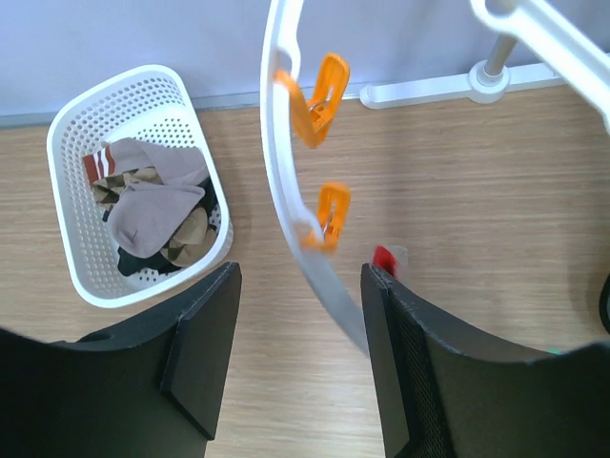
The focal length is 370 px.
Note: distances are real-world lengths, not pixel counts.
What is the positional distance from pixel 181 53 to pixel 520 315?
604 mm

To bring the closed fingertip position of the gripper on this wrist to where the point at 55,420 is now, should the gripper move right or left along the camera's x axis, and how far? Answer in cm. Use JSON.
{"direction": "left", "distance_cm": 2.9}

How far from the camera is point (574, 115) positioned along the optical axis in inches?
20.74

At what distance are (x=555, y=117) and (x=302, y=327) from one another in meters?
0.469

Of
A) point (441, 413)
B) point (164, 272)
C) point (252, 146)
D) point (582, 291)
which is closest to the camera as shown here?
point (441, 413)

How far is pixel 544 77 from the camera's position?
53.3 cm

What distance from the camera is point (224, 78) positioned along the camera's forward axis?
615 millimetres

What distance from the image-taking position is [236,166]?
1.986 feet

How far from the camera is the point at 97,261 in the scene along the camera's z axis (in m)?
0.554

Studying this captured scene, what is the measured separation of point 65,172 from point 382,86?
0.513 metres

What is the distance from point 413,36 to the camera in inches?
20.27

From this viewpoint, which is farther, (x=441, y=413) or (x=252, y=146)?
(x=252, y=146)

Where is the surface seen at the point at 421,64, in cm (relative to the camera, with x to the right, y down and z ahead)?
(17.5, -25.0, 56.4)

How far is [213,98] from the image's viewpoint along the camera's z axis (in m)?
0.657

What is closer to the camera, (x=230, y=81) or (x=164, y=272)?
(x=164, y=272)

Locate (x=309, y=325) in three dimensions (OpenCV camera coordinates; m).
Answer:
(0.004, 0.135, 0.519)

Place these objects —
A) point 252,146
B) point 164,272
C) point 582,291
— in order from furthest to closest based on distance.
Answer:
point 252,146
point 164,272
point 582,291

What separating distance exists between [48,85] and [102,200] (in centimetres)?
29.3

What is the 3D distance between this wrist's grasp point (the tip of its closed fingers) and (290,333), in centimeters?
39.3

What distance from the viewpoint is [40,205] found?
65.8cm

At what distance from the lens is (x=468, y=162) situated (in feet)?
1.762

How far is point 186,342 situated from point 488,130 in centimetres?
57.2

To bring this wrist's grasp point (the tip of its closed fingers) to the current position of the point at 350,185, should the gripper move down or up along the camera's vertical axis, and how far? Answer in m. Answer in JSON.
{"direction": "up", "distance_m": 0.082}

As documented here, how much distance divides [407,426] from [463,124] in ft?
1.806

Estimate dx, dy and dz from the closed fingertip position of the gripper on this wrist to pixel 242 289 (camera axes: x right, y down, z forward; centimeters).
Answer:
(-9.1, 7.2, 40.0)

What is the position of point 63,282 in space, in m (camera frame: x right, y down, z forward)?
(-0.400, 0.089, 0.608)

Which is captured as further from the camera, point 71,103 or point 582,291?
point 71,103
